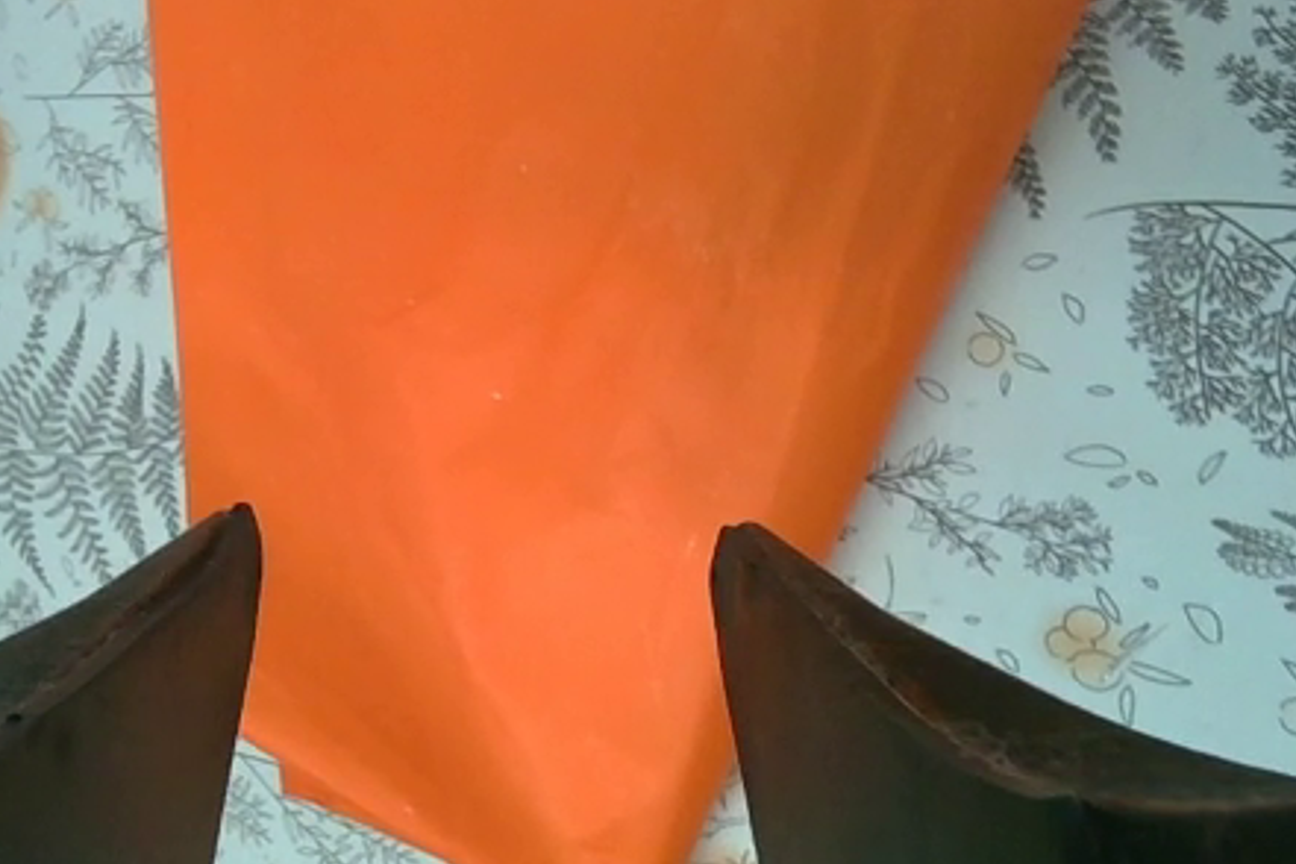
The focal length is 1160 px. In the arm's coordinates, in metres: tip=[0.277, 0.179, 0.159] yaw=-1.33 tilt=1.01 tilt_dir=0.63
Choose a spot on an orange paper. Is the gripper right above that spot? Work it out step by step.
Orange paper: at (612, 33)
Spot straight below the gripper: (774, 500)
Gap right in the picture: about -0.029 m
Gap up in the picture: about 0.101 m
Picture right, in the arm's axes = (cos(yaw), sin(yaw)) = (cos(-1.33), sin(-1.33)) = (0.238, -0.971)
Picture up, in the arm's axes = (-sin(yaw), cos(yaw)) = (0.971, 0.238)
Move = gap right * picture right + gap up * picture up = -0.029 * (0.238, -0.971) + 0.101 * (0.971, 0.238) = (0.091, 0.052) m
New position = tip + move = (0.277, 0.179) + (0.091, 0.052) = (0.368, 0.231) m
Distance to move = sqrt(0.091^2 + 0.052^2) = 0.105 m
Lined up (within 0.02 m)? 0.105 >= 0.02, so no
